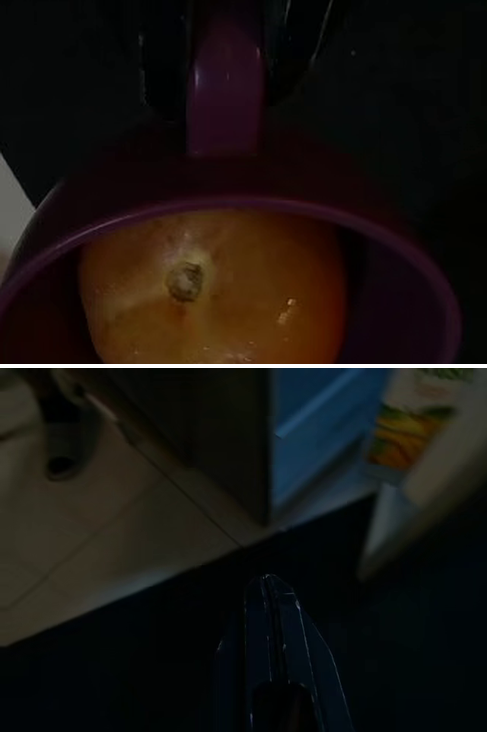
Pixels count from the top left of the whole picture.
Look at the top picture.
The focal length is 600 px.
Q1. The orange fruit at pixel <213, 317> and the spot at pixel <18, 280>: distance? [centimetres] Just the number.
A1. 4.2

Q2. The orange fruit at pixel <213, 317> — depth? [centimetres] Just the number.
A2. 13.1

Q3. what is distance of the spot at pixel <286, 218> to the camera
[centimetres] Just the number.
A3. 13.4

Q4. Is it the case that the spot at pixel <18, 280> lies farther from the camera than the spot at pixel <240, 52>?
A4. yep

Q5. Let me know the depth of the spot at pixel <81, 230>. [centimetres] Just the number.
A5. 9.9

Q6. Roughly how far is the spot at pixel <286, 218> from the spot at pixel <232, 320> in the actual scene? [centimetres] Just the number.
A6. 2.5

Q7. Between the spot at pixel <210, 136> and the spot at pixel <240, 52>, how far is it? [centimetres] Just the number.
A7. 1.5

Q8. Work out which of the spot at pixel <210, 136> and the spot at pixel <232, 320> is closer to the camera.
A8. spot at pixel <210, 136>

